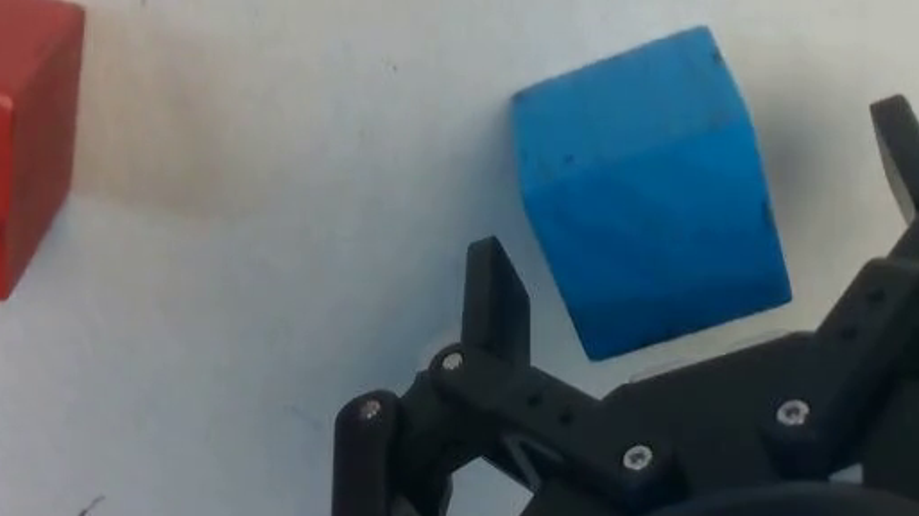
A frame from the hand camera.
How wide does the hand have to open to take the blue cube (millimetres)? 48 mm
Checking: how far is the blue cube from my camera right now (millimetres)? 220 mm
